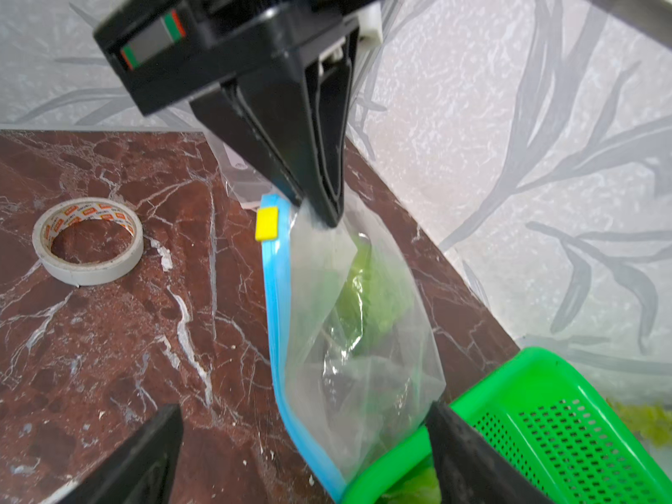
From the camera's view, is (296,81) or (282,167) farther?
(282,167)

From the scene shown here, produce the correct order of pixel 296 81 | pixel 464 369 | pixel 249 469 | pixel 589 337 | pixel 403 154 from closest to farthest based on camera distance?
pixel 296 81 < pixel 249 469 < pixel 464 369 < pixel 589 337 < pixel 403 154

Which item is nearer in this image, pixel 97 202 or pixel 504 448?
pixel 97 202

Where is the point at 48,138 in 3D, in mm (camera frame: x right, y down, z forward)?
(-372, -137, 323)

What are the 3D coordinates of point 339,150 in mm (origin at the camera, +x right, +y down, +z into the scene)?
(0, -43, 132)

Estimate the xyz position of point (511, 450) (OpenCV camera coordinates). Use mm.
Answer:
(216, 231, 383)

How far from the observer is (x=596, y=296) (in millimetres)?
470

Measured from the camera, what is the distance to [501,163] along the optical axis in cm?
51.7

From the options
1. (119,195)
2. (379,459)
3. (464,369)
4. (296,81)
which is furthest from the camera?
(464,369)

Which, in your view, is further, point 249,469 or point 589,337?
point 589,337

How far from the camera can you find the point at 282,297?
0.414 feet

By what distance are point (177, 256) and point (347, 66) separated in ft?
0.955

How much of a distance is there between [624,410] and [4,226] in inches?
28.22

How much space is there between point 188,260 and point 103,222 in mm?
104

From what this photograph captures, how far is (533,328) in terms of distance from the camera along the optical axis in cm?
53.3

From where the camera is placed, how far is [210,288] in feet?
1.038

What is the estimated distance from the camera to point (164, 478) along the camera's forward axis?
7.8cm

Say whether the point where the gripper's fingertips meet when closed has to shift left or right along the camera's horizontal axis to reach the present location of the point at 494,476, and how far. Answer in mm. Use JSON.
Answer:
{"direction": "right", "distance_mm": 46}

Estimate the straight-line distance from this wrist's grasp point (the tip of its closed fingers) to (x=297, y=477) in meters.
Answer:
0.217

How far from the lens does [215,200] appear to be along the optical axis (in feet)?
1.291

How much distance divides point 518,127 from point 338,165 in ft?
1.573

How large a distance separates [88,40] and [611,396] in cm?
89.8

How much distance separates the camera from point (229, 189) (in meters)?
0.416

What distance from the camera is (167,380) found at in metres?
0.247

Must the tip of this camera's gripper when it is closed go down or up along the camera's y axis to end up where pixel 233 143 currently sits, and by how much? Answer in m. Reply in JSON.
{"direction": "up", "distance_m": 0.089}

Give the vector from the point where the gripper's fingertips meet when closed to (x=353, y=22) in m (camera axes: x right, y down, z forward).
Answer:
(0.017, -0.133, 0.016)

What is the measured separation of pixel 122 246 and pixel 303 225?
0.283m
